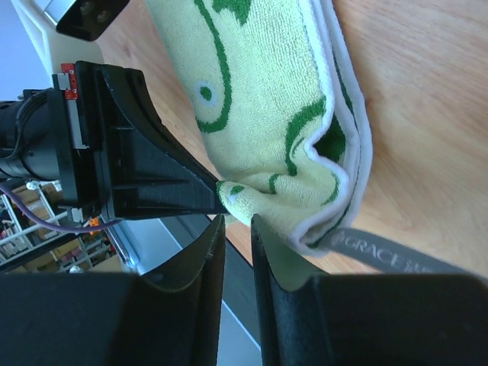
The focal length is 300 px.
### Measured only along the gripper's pointing direction, how far away from the fingertips is the towel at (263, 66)?
[1] 3 inches
[2] 4 inches
1

### For this frame, decide whether the end effector is aligned with the towel to within 1 inch.
[1] Yes
[2] No
2

